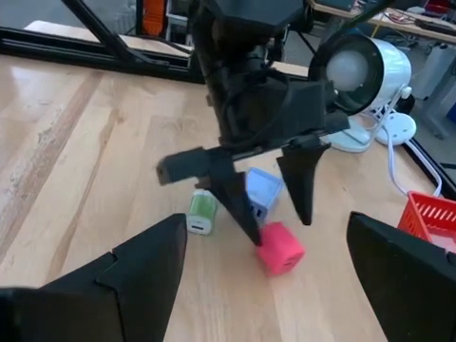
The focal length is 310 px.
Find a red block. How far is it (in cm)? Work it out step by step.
Pixel: (279, 252)
Edges: (262, 262), (292, 234)
Size in the image = √((292 − 262)² + (262 − 234)²) = 41 px
Real size ≈ 3.9 cm
Distance = focal length × real size / size in the image = 310 × 3.9 / 41 = 29.5 cm
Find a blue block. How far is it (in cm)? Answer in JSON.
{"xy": [263, 184], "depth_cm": 34.9}
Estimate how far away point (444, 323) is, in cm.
6.2
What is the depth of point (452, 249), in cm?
34.1
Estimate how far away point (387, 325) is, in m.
0.082
